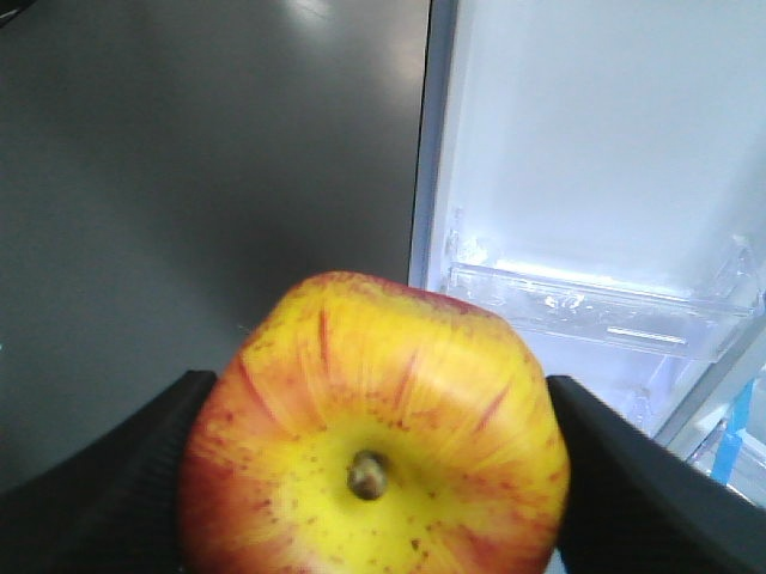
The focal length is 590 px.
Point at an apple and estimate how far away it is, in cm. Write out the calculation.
Pixel: (376, 435)
Edges: (195, 422), (555, 422)
Size in the image = 555 - 195 = 360 px
Real size ≈ 5.9 cm
Distance from the camera = focal length × real size / size in the image = 590 × 5.9 / 360 = 9.7 cm
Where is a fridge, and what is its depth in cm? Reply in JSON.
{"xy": [591, 194], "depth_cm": 54.0}
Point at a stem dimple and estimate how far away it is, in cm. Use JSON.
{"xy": [368, 481], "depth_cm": 9.2}
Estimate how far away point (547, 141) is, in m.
0.506
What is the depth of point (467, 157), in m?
0.514
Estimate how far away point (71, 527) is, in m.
0.066
